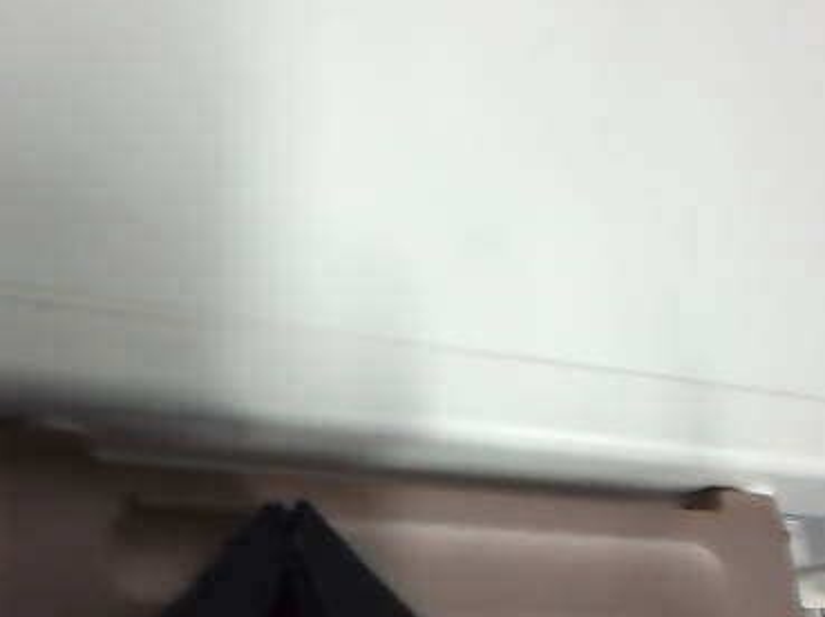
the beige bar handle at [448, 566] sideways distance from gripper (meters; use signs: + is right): 0.02
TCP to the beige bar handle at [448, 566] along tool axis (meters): 0.02
